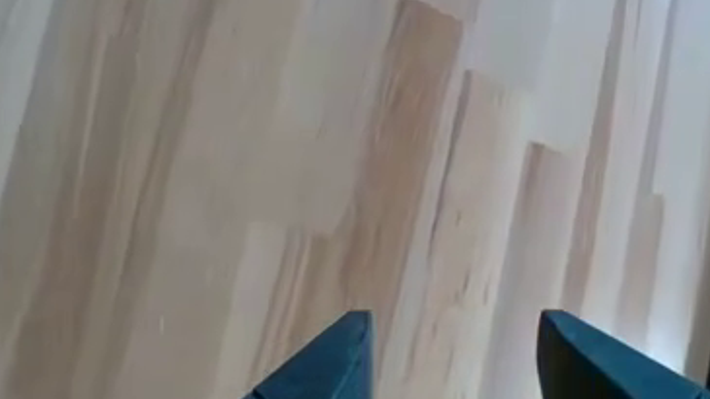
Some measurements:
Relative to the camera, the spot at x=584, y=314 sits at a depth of 35cm.
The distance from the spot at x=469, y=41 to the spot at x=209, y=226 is 16cm.
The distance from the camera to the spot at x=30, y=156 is 23cm.
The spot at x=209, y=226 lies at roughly 26cm from the camera.
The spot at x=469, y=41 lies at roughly 31cm from the camera.
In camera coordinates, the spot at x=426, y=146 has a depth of 30cm.
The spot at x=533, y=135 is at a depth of 33cm.
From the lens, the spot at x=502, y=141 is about 32cm away.
